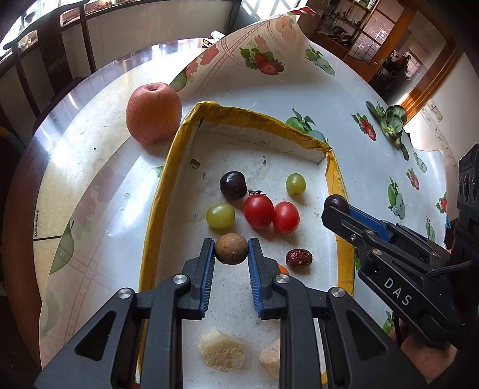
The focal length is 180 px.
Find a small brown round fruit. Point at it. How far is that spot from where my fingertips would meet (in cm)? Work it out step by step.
Where the fingertips would meet: pixel (229, 244), depth: about 13.1 cm
Small brown round fruit: pixel (232, 246), depth: about 10.6 cm
Forward = object depth - fingertip depth = 10.6 - 13.1 = -2.5 cm
Right of the fingertips: about 0.1 cm
Down from the fingertips: about -0.5 cm
Distance = sqrt(forward^2 + right^2 + down^2) = sqrt((-2.5)^2 + 0.1^2 + (-0.5)^2) = 2.6 cm
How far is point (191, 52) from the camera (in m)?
0.377
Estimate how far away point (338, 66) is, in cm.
32.6
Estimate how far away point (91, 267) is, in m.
0.126
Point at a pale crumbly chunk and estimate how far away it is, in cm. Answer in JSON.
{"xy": [221, 351], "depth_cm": 9.9}
